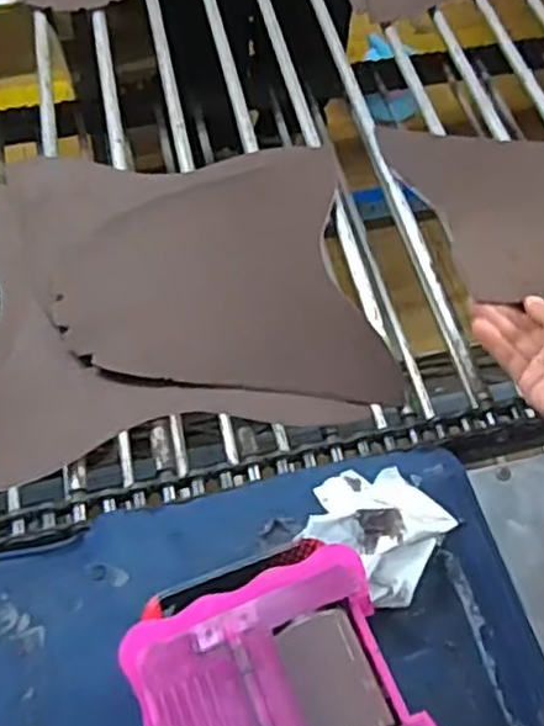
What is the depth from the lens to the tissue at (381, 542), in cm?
47.3
